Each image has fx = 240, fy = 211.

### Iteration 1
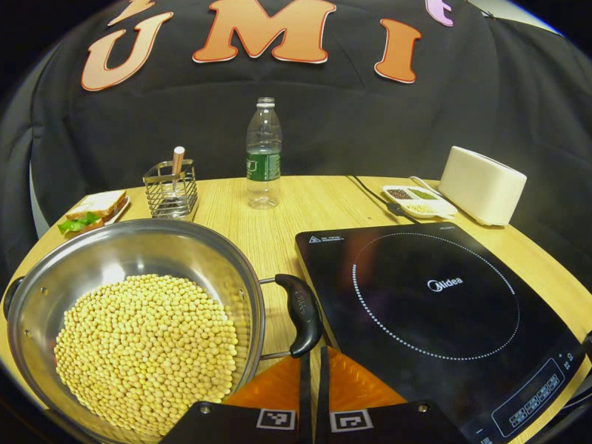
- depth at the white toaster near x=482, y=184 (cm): 39.7
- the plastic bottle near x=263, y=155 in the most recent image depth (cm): 39.3

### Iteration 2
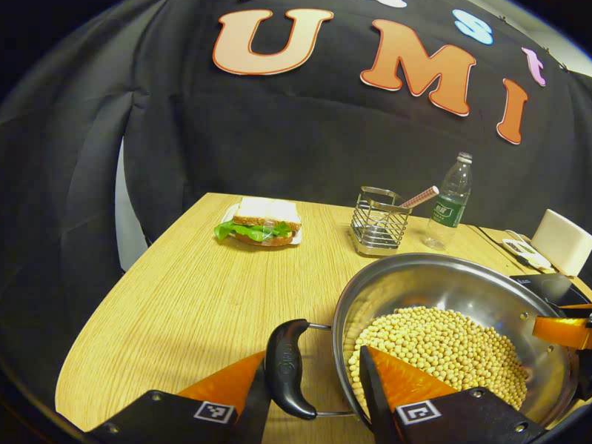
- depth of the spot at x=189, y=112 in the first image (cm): 55.0

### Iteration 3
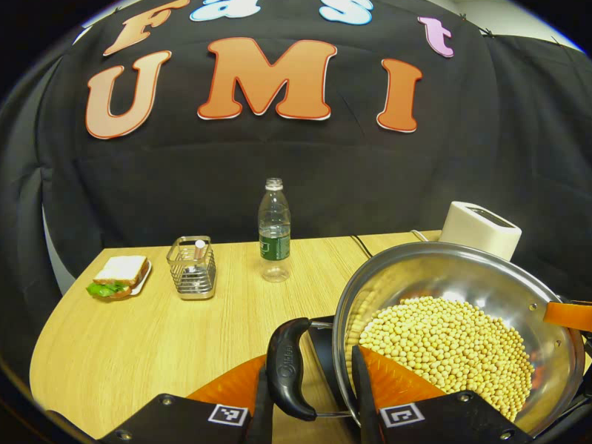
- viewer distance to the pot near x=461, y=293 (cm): 22.5
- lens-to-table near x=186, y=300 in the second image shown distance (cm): 22.0
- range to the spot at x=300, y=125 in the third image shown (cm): 62.3
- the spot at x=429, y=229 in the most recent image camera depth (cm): 86.2
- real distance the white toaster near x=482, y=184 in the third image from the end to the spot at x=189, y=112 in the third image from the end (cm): 76.2
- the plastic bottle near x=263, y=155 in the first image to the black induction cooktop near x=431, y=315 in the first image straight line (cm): 36.2
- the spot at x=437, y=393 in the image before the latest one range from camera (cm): 6.2
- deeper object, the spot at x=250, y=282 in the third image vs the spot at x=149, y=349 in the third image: spot at x=250, y=282 in the third image
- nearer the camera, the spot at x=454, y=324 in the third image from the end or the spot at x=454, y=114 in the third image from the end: spot at x=454, y=324 in the third image from the end
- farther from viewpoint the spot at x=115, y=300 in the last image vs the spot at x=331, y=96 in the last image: spot at x=331, y=96 in the last image
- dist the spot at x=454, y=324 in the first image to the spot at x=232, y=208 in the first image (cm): 41.4
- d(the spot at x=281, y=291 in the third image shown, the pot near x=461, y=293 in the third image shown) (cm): 32.7
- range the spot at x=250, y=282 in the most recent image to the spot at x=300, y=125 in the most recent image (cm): 48.8
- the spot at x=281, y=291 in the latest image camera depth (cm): 44.9
